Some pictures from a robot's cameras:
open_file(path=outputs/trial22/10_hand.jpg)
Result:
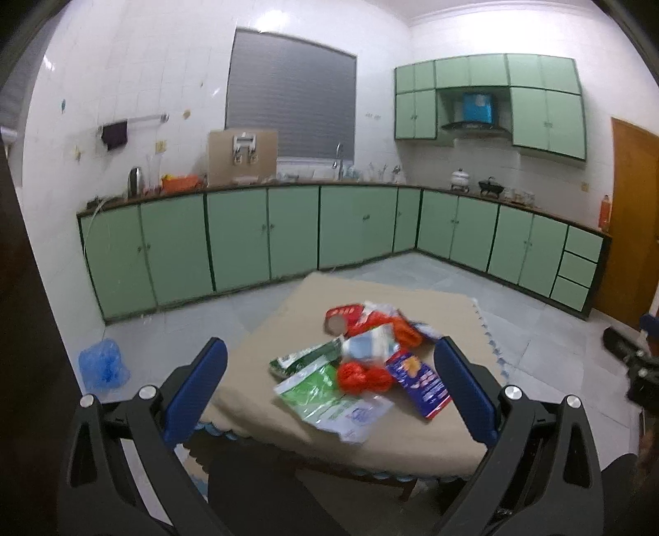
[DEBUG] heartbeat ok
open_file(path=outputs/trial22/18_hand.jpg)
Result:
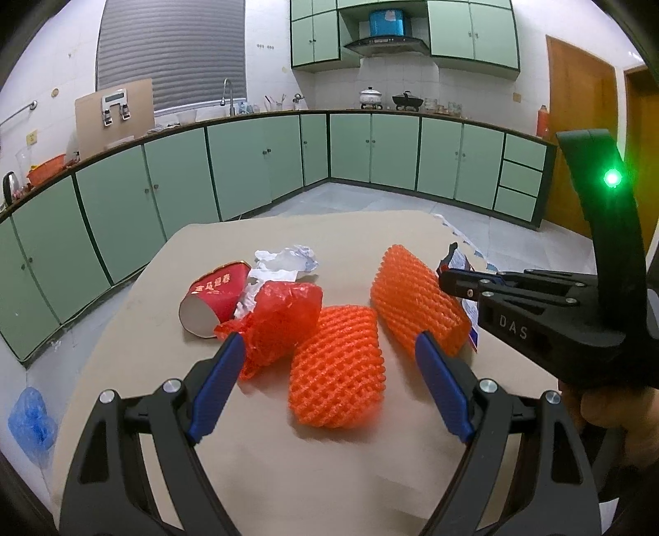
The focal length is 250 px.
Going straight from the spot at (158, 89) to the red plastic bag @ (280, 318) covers 7.1 ft.
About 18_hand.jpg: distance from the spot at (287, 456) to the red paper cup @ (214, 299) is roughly 0.5 ft
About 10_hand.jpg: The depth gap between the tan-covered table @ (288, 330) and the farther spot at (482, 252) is 5.4 ft.
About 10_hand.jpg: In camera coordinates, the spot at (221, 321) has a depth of 4.8 ft.
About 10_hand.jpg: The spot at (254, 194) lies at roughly 5.3 ft from the camera.
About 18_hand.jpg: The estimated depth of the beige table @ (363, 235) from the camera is 1.4 ft.
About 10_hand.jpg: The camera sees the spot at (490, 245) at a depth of 7.0 ft.
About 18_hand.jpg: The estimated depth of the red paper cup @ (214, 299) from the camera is 0.8 ft.
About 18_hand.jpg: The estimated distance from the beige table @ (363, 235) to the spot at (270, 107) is 8.2 ft.
